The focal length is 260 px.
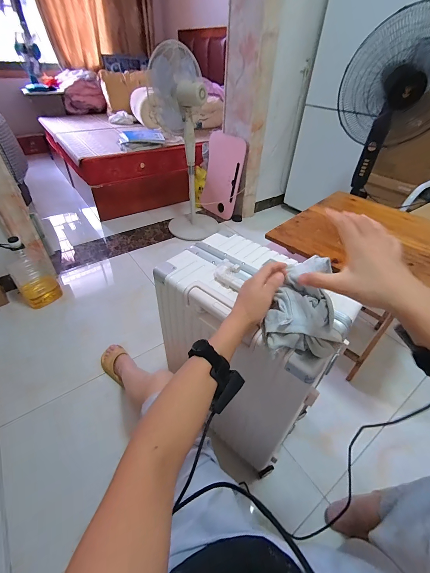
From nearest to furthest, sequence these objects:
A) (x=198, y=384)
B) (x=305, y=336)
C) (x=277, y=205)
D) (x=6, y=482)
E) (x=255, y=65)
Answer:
1. (x=198, y=384)
2. (x=305, y=336)
3. (x=6, y=482)
4. (x=255, y=65)
5. (x=277, y=205)

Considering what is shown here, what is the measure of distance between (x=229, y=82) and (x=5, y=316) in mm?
2007

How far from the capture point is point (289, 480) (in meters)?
0.84

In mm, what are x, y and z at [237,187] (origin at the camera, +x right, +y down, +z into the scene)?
(178, -782, 2042)

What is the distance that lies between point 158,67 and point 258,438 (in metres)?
1.88

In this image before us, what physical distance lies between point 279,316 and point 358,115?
134.1cm

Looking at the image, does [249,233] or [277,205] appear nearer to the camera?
[249,233]

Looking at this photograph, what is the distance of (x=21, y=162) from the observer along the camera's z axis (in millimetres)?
2135

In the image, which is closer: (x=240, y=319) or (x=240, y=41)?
(x=240, y=319)

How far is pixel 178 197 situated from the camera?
2195mm

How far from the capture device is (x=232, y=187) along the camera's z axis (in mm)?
2036

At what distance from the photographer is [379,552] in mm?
428

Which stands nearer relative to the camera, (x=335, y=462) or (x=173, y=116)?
(x=335, y=462)

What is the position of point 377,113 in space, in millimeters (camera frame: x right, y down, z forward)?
(777, -827, 1237)

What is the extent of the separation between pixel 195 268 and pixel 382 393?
3.687ft

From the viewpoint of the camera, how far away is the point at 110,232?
2.13m

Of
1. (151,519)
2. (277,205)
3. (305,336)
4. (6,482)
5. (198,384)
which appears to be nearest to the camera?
(151,519)

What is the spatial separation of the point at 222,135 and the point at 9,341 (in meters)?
1.94

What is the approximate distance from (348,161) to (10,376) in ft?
8.01

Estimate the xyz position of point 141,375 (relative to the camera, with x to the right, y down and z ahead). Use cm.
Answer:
(-21.9, 26.6, 76.9)

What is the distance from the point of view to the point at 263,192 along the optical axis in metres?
2.32

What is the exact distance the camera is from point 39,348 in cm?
131.1

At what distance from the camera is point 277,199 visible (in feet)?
7.67
